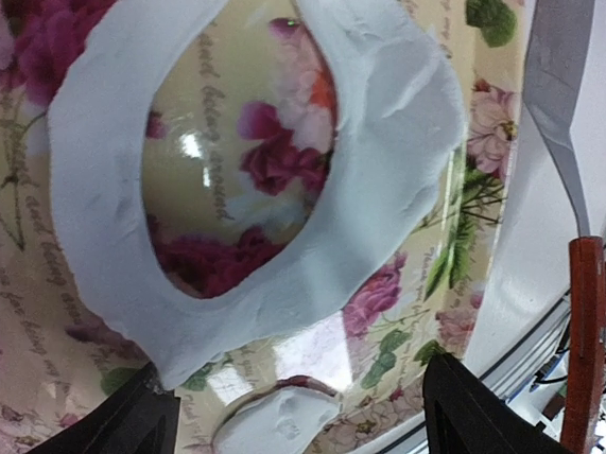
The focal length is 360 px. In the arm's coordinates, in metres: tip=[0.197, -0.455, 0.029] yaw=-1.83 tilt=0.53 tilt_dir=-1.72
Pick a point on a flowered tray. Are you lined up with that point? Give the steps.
Flowered tray: at (239, 156)
Spot straight below the gripper: (273, 333)
Offset right in the image ≈ -0.006 m
Offset up in the image ≈ 0.059 m
Image right, in the arm's axes = (cos(yaw), sin(yaw)) = (cos(-1.83), sin(-1.83)) = (-0.256, -0.967)
Image up, in the arm's axes = (-sin(yaw), cos(yaw)) = (0.967, -0.256)
Move = offset right × image right + offset up × image up = -0.006 × (-0.256, -0.967) + 0.059 × (0.967, -0.256) = (0.059, -0.009) m
Target = tip + move = (0.197, -0.455) + (0.059, -0.009) = (0.256, -0.464) m
Distance to move = √(0.059² + (-0.009)²) = 0.060 m
Lined up (within 0.02 m)? 0.060 ≥ 0.02, so no
